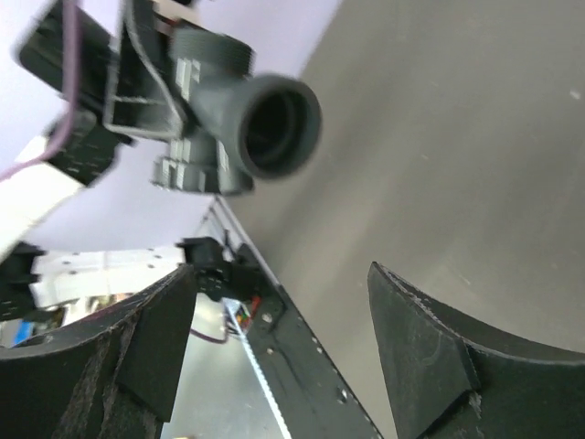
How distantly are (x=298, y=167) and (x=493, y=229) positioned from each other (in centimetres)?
26.4

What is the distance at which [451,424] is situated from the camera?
76 mm

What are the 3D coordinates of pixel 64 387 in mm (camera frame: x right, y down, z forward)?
(-39, 28, 60)

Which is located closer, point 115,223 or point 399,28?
point 399,28

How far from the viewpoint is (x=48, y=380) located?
5.6 centimetres

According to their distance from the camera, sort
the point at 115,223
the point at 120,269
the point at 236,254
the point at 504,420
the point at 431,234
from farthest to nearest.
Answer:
1. the point at 115,223
2. the point at 236,254
3. the point at 120,269
4. the point at 431,234
5. the point at 504,420

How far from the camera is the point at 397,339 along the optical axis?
11.1cm

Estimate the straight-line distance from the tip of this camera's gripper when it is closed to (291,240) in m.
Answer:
0.467

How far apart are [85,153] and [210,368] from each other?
475 mm

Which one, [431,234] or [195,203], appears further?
[195,203]

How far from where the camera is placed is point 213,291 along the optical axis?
0.565m

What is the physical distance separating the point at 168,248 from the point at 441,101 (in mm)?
443

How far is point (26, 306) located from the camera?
1.523 feet

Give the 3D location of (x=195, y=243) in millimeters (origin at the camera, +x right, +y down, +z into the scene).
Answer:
(-154, 34, 568)

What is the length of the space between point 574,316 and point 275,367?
1.269 ft

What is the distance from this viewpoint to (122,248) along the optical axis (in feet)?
2.759

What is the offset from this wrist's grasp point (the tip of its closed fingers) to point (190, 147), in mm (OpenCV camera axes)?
(-63, -69, 87)

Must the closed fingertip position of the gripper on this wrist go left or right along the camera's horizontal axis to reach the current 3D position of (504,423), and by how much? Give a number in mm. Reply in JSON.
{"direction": "right", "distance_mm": 40}

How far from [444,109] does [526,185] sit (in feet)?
0.498

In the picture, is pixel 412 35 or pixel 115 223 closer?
pixel 412 35

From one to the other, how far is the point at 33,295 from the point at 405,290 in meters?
0.526

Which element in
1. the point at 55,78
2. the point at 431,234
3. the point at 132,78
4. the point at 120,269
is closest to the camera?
the point at 132,78

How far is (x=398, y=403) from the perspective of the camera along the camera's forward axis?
110mm

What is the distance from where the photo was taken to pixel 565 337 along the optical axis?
299 millimetres

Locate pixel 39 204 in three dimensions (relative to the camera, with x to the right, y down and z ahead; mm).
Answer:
(-274, -20, 384)

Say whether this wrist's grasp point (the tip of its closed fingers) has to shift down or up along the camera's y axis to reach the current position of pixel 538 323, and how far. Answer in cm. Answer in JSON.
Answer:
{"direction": "down", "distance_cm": 7.0}

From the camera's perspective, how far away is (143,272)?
520 millimetres
